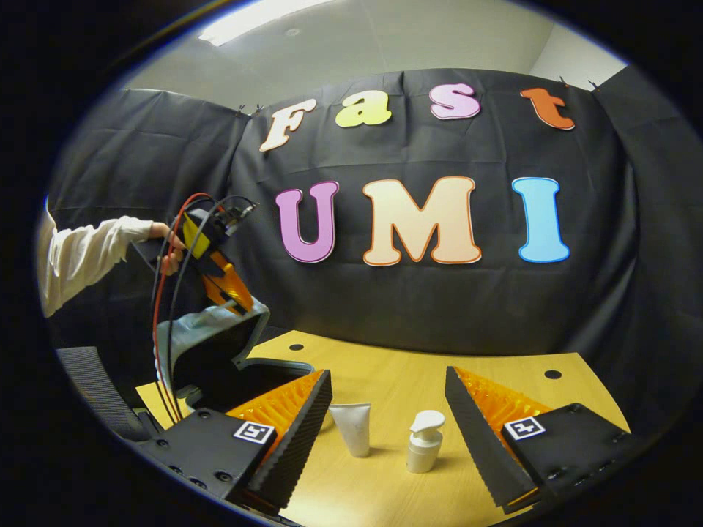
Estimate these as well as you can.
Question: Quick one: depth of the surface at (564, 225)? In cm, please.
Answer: 47.4 centimeters

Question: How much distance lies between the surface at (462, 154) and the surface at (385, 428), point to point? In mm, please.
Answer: 922 millimeters

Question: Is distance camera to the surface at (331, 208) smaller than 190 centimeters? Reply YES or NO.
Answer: YES

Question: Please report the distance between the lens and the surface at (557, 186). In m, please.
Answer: 0.483 meters

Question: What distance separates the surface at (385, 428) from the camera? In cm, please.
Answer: 36.6 centimeters

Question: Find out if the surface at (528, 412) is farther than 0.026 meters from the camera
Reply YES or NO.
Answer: YES

